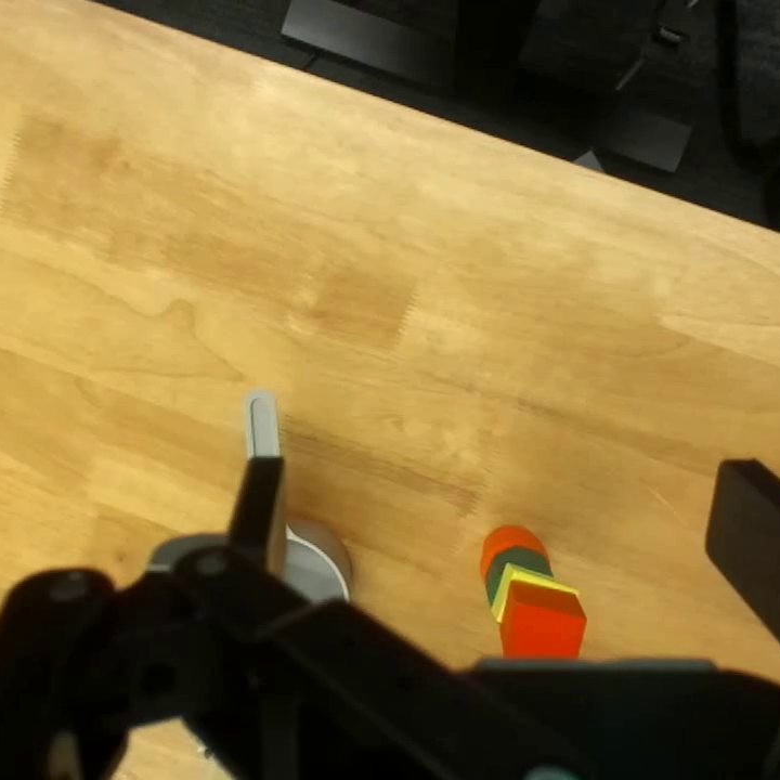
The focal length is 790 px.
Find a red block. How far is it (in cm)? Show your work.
Pixel: (544, 615)
Opposite edges: (504, 617), (582, 634)
Size in pixels = √((582 - 504)² + (634 - 617)²) = 80 px
Physical size ≈ 3.6 cm
Distance = focal length × physical size / size in pixels = 790 × 3.6 / 80 = 35.5 cm
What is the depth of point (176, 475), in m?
0.526
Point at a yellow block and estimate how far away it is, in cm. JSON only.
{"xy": [515, 575], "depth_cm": 39.8}
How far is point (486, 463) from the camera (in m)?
0.500
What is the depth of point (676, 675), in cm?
9.5
